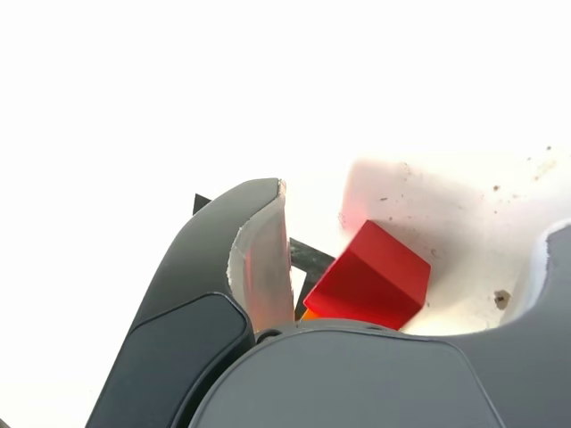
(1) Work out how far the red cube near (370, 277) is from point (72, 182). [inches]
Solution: 10.3 in
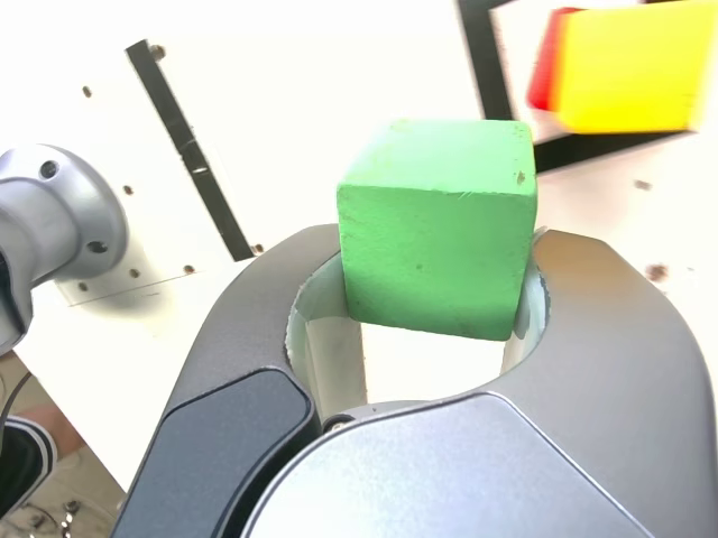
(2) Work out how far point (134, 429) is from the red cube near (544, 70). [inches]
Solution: 18.6 in
